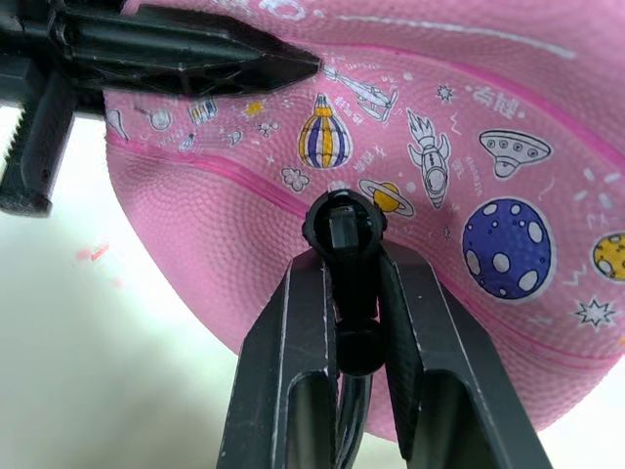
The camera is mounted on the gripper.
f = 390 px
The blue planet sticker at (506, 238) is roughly 2.2cm across.
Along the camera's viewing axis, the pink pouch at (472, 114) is 9.1cm out.
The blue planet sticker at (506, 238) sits 9.1cm from the camera.
